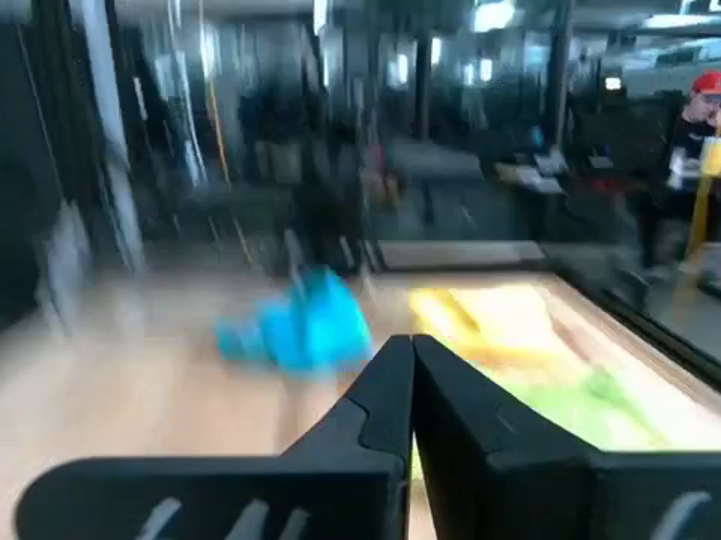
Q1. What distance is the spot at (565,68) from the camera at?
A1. roughly 130.6 in

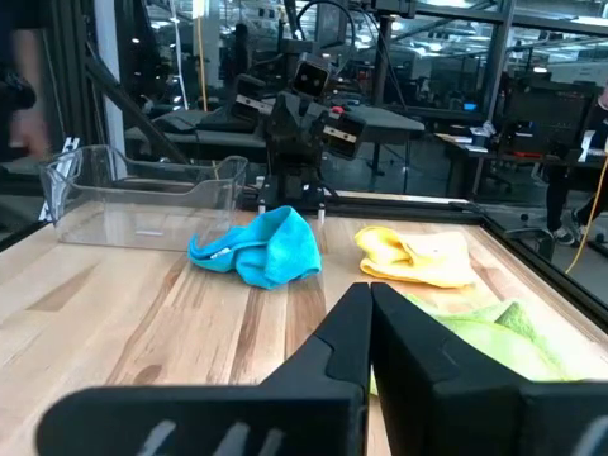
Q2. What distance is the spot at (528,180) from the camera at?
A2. roughly 150.9 in

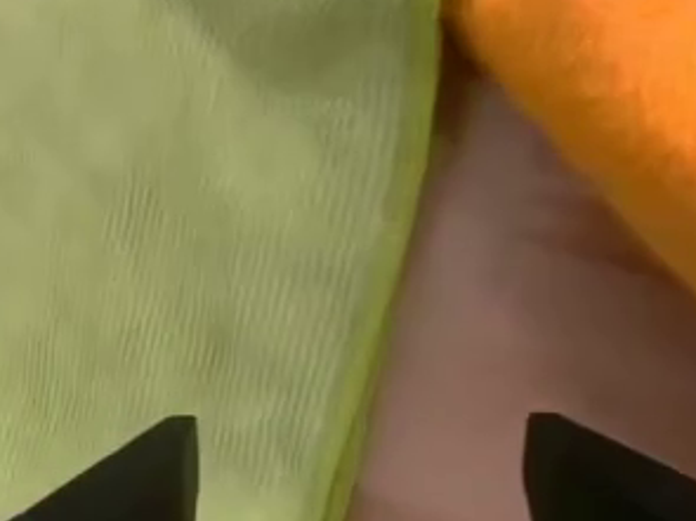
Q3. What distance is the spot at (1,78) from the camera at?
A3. roughly 6.6 in

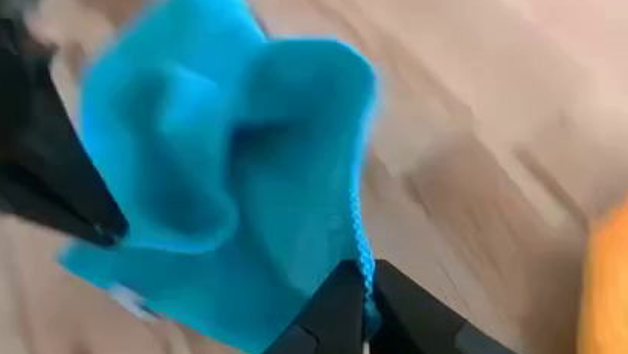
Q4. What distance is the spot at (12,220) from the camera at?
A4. roughly 13.0 in

